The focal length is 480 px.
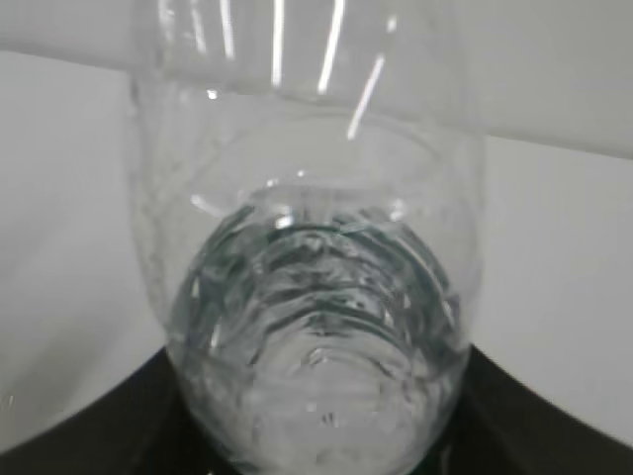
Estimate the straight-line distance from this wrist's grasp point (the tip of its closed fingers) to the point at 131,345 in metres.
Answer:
0.210

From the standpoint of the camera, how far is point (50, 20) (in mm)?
527

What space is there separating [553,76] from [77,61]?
1.656ft

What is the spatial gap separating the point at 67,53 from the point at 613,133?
0.576m

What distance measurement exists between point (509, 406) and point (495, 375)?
0.034 ft

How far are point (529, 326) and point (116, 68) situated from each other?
497 mm

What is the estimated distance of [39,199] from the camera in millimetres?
388

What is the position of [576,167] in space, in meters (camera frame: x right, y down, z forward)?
(0.241, -0.049, 0.459)

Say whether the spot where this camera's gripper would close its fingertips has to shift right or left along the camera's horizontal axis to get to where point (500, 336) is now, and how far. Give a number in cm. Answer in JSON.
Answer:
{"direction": "right", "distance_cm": 11.7}

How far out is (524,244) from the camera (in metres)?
0.378

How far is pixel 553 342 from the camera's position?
12.18 inches

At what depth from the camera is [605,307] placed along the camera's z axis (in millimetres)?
333

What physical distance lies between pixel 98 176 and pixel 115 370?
0.196 meters

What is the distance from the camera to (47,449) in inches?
2.51

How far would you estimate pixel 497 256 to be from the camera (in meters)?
0.367

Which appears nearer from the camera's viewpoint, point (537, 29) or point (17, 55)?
point (537, 29)

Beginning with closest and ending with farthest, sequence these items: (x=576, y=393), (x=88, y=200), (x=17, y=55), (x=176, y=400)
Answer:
(x=176, y=400)
(x=576, y=393)
(x=88, y=200)
(x=17, y=55)

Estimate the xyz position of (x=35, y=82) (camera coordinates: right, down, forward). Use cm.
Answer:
(-30.6, -14.8, 52.8)

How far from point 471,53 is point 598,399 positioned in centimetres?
29.8

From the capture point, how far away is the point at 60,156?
43.2 cm

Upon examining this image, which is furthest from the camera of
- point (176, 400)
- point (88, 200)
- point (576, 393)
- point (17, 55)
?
point (17, 55)

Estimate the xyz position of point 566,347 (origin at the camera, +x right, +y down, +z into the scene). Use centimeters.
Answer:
(15.5, 8.0, 30.7)

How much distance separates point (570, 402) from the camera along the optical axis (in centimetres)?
27.9

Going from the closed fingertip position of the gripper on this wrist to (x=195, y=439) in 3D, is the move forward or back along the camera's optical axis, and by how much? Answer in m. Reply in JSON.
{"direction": "back", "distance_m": 0.029}

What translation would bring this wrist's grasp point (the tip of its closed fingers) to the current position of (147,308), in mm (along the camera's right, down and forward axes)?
(-109, 31, 192)

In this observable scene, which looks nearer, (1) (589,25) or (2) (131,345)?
(2) (131,345)
